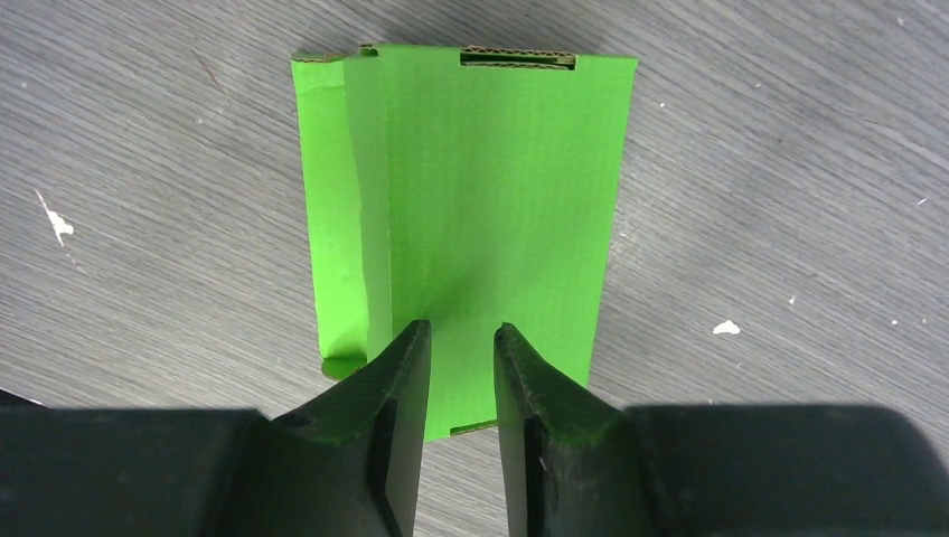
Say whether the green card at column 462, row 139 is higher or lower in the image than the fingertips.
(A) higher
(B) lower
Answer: A
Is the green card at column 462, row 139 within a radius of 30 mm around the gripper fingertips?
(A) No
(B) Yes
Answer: A
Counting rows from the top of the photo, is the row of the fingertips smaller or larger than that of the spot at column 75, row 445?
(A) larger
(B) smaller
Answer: B
